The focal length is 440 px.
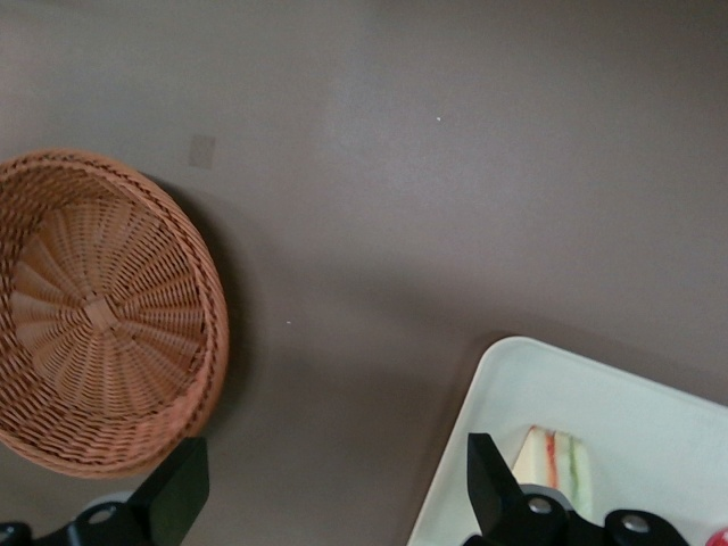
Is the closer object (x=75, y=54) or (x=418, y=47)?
(x=418, y=47)

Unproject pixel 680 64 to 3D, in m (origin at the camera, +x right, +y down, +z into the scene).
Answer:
(0.238, -0.164, 0.334)

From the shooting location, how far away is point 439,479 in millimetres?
399

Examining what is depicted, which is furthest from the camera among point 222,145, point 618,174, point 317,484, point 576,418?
point 317,484

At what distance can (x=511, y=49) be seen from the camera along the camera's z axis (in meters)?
0.352

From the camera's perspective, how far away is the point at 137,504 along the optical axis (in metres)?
0.111

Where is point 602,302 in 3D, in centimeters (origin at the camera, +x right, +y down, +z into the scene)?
(19.4, 1.9, 36.3)

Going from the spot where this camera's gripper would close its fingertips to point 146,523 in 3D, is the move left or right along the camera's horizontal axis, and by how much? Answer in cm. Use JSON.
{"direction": "left", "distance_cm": 4.3}

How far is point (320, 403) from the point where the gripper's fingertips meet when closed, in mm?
262

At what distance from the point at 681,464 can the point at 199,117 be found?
51.5cm

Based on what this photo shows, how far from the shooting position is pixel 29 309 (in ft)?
1.441

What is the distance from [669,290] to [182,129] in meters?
0.443

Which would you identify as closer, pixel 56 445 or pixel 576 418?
pixel 576 418

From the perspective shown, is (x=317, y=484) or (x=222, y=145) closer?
(x=222, y=145)

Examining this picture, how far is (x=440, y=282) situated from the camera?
1.257 feet

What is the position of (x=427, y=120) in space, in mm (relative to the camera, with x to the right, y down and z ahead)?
(50, -134, 368)

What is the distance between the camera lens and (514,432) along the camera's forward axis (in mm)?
385

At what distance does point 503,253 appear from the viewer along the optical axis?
37.1 cm

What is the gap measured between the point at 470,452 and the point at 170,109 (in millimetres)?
400

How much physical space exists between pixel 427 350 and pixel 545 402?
0.359ft

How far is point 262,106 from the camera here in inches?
15.34

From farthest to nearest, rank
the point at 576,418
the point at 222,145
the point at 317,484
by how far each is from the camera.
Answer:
the point at 317,484
the point at 222,145
the point at 576,418

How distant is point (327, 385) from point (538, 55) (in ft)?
1.093

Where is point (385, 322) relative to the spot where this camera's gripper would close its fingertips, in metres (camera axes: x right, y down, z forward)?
(0.028, -0.014, 0.232)

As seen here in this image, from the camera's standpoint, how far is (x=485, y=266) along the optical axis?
375 millimetres

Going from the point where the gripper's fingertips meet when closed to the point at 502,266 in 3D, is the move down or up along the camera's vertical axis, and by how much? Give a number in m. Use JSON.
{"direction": "up", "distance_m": 0.063}

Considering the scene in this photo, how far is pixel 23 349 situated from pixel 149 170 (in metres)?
0.230
